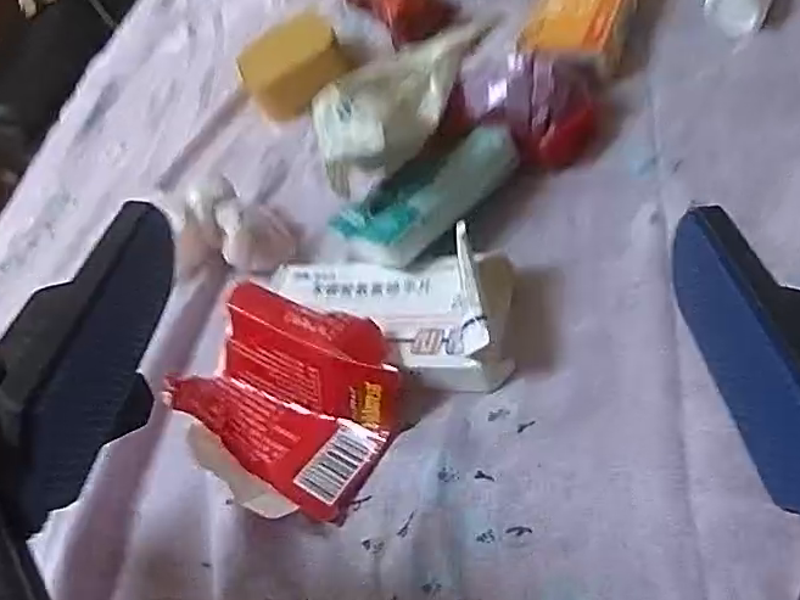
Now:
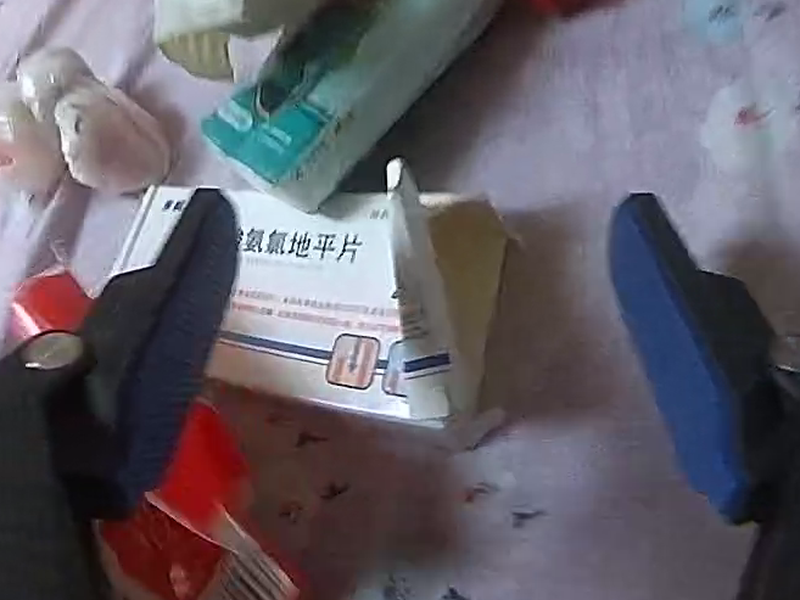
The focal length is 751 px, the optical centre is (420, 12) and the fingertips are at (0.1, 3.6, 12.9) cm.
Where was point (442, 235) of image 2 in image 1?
[481, 275]
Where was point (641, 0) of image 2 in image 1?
[602, 161]
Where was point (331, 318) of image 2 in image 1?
[414, 321]
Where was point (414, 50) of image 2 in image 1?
[468, 184]
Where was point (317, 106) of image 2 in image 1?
[411, 208]
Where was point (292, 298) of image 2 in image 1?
[389, 314]
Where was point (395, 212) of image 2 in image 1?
[460, 260]
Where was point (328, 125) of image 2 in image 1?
[417, 219]
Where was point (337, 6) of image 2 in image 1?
[420, 159]
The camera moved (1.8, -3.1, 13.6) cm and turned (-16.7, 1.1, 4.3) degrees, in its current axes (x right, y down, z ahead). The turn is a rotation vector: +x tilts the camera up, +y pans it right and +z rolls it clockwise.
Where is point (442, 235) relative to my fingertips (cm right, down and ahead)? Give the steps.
Same point in image 1: (481, 275)
Lens distortion: small
Without the rotation = (481, 275) rotated by (16.7, -1.1, -4.3) degrees = (474, 42)
Shift in y = 42 - 235 = -193 px
Pixels from centre = 42 - 12 = 30 px
Depth = (focal length * move down - pixels from centre * move ahead) / shift = (751 * (-3.1) - 30 * 13.6) / (-193) = (-2328.1 - 408) / (-193) = -2736.1 / (-193) = 14.2 cm
Right of the camera: about 0.4 cm
Down from the camera: about 4.4 cm
Offset = (right, down, depth) - fingertips = (0.4, 4.4, 14.2) - (0.1, 3.6, 12.9) = (0.3, 0.8, 1.3) cm
Would the fingertips close on that exact spot? maybe
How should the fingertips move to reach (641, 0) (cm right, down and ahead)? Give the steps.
Same point in image 1: (602, 161)
Lens distortion: too large to triangulate
Estimated depth: about 18.2 cm
Right of the camera = (x - centre x) * depth / focal length = (641 - 420) * 18.2 / 751 = 5.4 cm
Down from the camera = (y - centre y) * depth / focal length = (0 - 12) * 18.2 / 751 = -0.3 cm
Offset = (right, down, depth) - fingertips = (5.4, -0.3, 18.2) - (0.1, 3.6, 12.9) = (5.3, -3.9, 5.3) cm
Would the fingertips close on that exact spot? no
